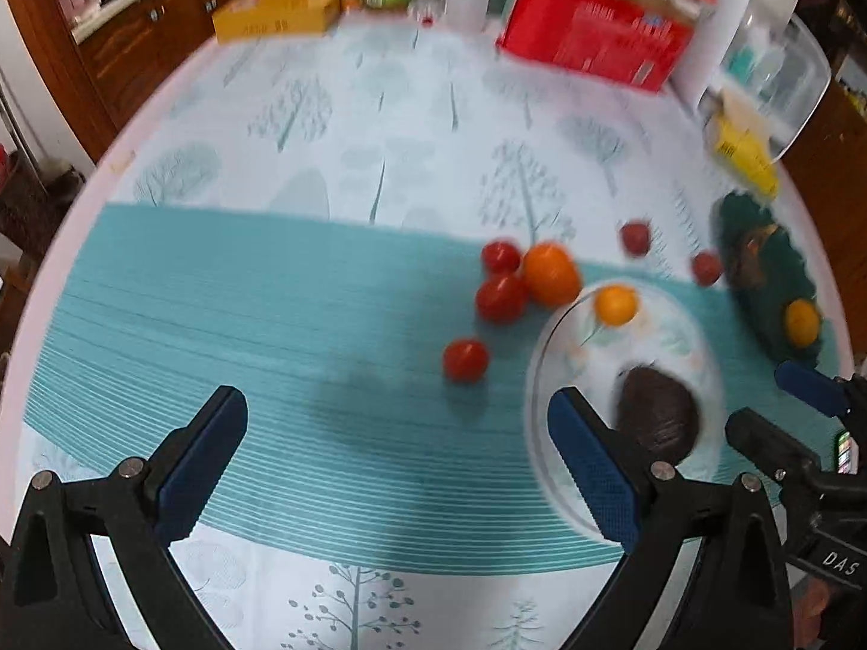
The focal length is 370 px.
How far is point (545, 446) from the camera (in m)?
0.202
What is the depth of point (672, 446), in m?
0.153
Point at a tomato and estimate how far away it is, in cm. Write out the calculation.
Position in the image: (466, 359)
Endpoints: (442, 360), (489, 360)
Apparent span = 489 - 442 = 47 px
Actual span ≈ 2.8 cm
Distance = focal length × actual span / apparent span = 370 × 2.8 / 47 = 22.0 cm
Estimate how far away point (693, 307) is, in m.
0.249
